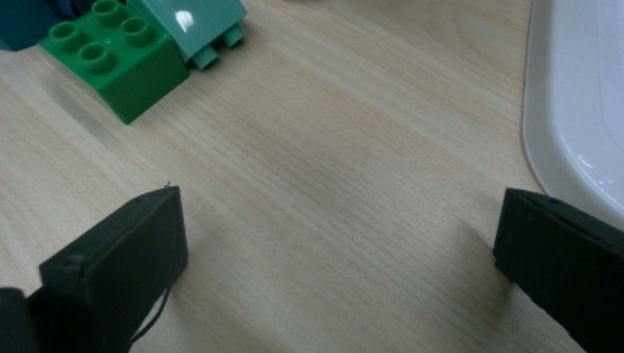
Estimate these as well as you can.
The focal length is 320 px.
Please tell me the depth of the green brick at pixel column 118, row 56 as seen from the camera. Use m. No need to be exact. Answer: about 0.11 meters
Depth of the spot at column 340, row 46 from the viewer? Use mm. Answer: about 137 millimeters
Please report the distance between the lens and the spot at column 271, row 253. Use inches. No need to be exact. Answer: about 4 inches
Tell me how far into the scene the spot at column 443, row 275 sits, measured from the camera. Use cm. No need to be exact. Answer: about 9 centimeters
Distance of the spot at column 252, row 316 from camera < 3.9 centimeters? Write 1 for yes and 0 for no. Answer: 0
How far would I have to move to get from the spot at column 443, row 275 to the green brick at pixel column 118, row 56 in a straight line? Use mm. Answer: about 126 millimeters
